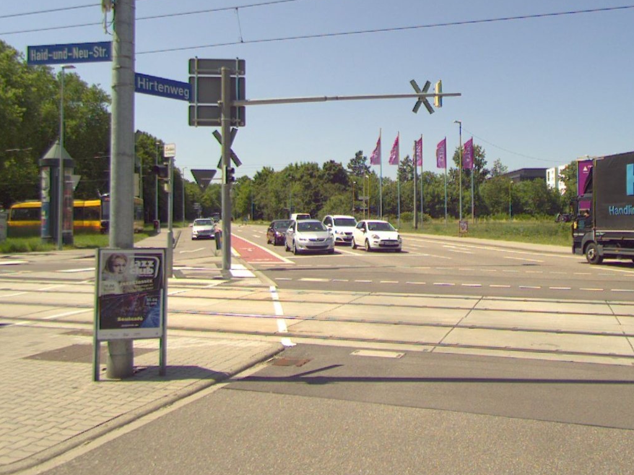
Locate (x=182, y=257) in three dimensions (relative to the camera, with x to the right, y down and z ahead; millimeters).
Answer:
(-4770, 673, 22376)

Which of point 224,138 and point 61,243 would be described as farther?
point 61,243

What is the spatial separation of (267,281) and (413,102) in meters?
9.18

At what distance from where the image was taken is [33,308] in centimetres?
1122

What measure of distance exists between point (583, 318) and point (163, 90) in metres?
7.13

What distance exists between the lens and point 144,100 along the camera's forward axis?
651 cm

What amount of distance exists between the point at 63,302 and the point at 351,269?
7.57m

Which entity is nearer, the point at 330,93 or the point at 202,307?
the point at 202,307

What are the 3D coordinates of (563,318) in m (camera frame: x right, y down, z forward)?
(3.95, 1.24, 9.56)

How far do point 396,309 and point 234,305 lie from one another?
118 inches

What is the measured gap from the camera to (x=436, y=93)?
21120 millimetres

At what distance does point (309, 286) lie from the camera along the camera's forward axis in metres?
13.9

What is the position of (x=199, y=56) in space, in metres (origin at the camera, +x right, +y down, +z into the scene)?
(-3.80, -5.65, 19.88)

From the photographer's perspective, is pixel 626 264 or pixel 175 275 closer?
pixel 175 275

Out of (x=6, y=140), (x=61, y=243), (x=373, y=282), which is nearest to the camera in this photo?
(x=373, y=282)

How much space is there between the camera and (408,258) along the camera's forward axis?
2076cm

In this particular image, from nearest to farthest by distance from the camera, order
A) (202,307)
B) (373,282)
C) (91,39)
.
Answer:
(91,39), (202,307), (373,282)

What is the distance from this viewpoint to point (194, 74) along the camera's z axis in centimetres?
1983

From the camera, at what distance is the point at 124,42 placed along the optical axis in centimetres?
624

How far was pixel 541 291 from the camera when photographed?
1274 cm

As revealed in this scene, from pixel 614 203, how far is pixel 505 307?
1135 cm

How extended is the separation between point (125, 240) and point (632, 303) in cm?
895

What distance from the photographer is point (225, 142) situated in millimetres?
19501
